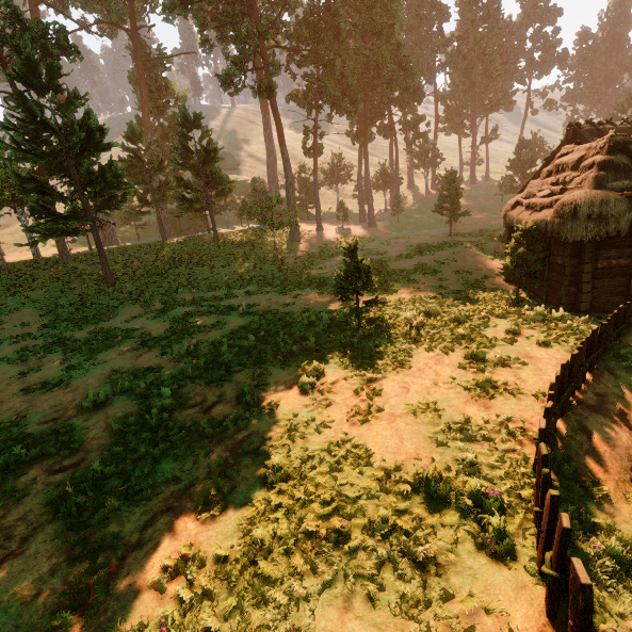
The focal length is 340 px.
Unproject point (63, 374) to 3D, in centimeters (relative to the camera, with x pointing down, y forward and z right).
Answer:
(216, 1295, -937)

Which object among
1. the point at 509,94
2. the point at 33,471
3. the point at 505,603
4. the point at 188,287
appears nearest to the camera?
the point at 505,603

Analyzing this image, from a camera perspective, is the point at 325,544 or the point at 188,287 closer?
the point at 325,544

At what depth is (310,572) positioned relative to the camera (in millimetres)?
4662

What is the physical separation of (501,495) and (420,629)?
99.6 inches

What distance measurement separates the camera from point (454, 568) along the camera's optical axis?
4.58 metres

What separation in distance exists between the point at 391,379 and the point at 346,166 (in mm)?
50799

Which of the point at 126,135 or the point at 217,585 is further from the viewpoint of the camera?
the point at 126,135

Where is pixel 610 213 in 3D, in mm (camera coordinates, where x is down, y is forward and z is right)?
(-3449, 11167, 9902)

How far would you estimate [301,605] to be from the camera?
14.0 ft

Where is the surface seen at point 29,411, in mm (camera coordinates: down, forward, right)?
(2862, 10497, -8581)

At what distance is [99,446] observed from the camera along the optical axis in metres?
8.52

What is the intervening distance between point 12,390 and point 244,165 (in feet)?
218

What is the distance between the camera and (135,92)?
4488 cm

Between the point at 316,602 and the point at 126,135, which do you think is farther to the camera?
the point at 126,135

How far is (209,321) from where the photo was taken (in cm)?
1680

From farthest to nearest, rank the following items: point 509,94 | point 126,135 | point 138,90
point 509,94 > point 138,90 > point 126,135

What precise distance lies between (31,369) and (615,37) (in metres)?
94.9

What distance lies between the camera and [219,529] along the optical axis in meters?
5.75

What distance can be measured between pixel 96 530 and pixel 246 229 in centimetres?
3640

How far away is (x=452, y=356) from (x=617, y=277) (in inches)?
309

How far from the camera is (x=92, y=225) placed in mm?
23059

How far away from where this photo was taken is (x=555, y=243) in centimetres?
1372
